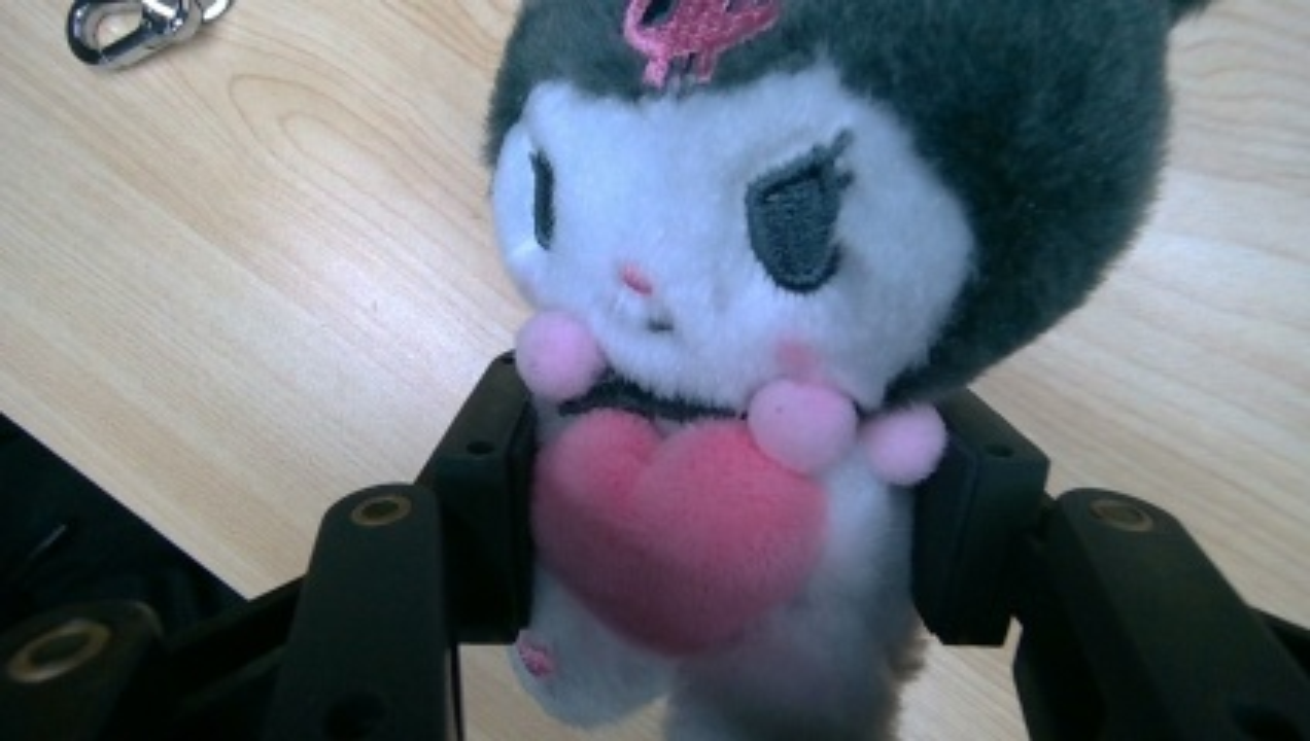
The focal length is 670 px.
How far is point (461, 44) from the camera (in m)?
0.20
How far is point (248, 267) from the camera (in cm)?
21.1
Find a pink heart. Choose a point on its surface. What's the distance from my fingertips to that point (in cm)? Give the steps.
Where the fingertips would meet: at (707, 409), depth ≈ 11.2 cm
Pink heart: at (675, 520), depth ≈ 7.3 cm
Forward = object depth − fingertip depth = 7.3 − 11.2 = -3.9 cm
Right of the fingertips ≈ -0.7 cm
Down from the fingertips ≈ 1.0 cm
Total distance = √(forward² + right² + down²) = √((-3.9)² + (-0.7)² + 1.0²) = 4.1 cm
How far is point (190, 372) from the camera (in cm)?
21.6
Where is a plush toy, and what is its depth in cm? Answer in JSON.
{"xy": [820, 186], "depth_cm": 6.1}
